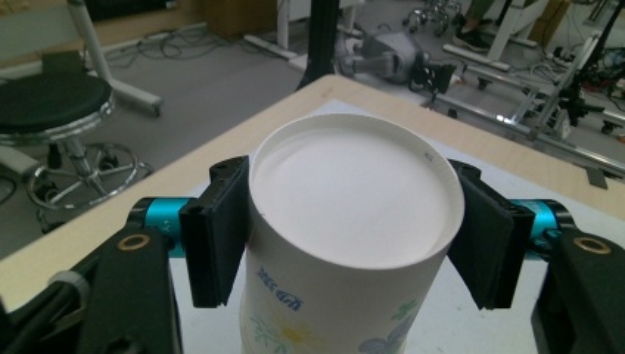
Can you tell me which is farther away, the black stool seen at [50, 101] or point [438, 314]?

black stool seen at [50, 101]

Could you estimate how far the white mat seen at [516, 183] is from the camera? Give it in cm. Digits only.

39.8

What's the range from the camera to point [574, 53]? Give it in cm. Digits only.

244.2

